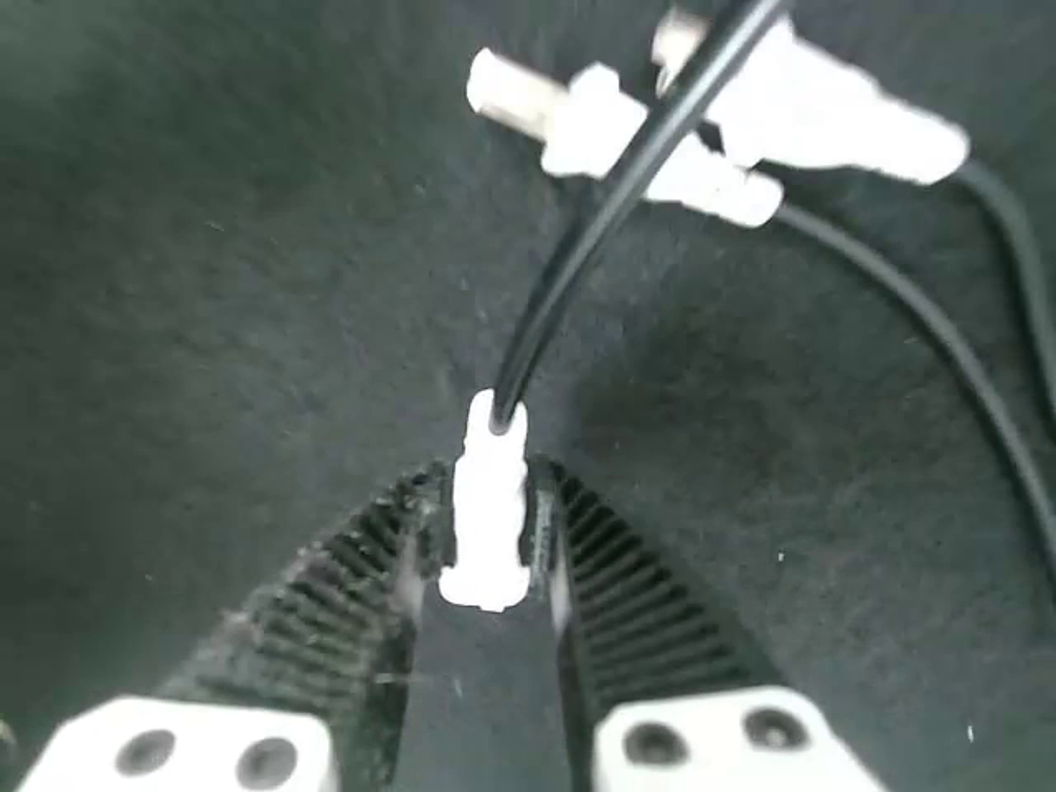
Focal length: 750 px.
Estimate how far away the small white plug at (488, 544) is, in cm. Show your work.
Real span ≈ 3.1 cm
Opposite edges: (479, 608), (505, 432)
Span in the image = √((505 - 479)² + (608 - 432)²) = 178 px
Distance = focal length × real span / span in the image = 750 × 3.1 / 178 = 13.1 cm
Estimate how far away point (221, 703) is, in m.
0.081
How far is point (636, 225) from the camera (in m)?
0.139
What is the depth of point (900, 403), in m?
0.152
